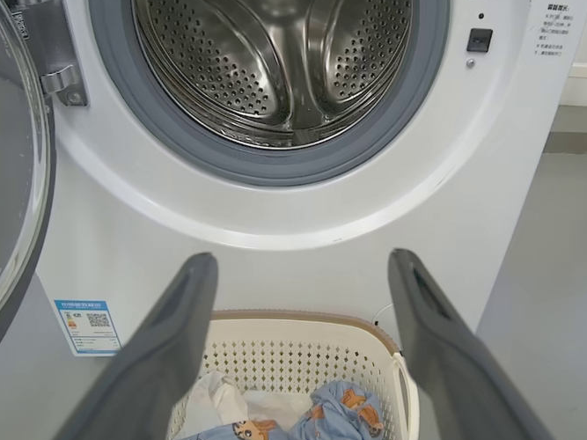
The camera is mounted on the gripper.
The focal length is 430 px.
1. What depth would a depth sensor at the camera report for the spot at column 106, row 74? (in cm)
I'd estimate 40.2 cm.
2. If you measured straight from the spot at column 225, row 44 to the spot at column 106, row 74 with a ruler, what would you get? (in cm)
They're about 33.3 cm apart.
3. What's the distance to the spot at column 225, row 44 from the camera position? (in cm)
The camera is 69.2 cm from the spot at column 225, row 44.
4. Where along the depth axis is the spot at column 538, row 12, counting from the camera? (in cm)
Approximately 36.1 cm.
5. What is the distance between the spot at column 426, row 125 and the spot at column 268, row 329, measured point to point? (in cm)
My estimate is 30.8 cm.
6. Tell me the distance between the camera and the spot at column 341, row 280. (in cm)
Roughly 54.5 cm from the viewpoint.
